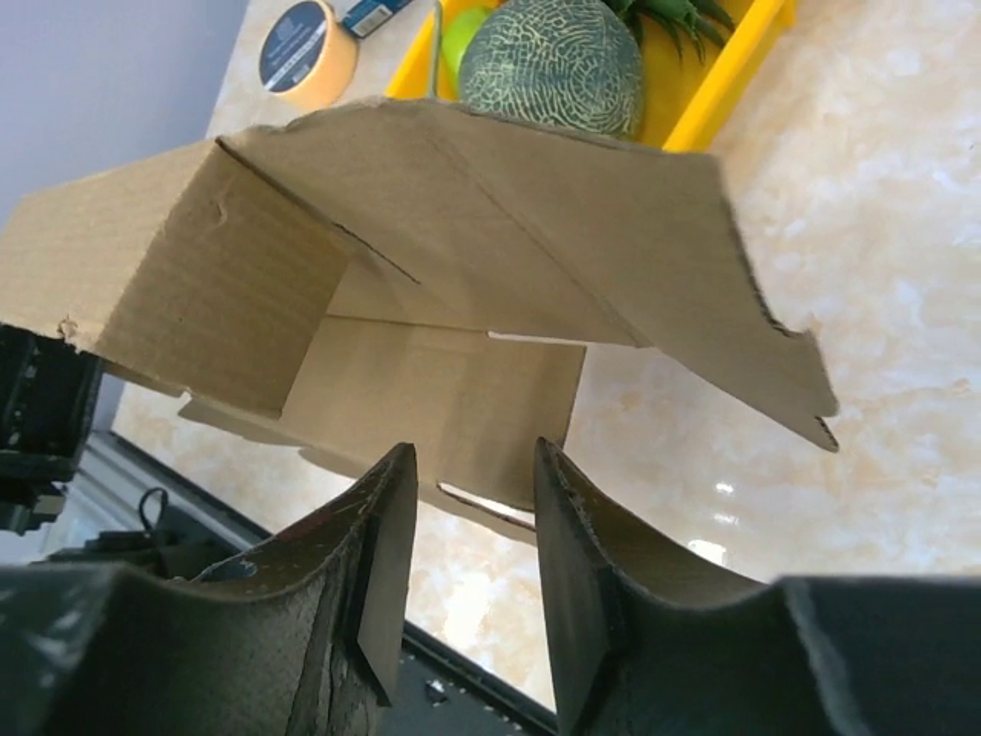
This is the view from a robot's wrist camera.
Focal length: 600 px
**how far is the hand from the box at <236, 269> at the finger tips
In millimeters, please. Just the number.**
69

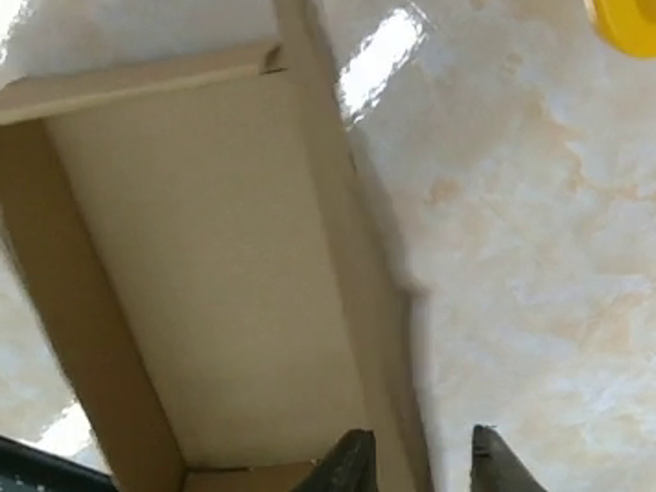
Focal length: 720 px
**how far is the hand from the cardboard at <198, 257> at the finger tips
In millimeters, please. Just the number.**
171

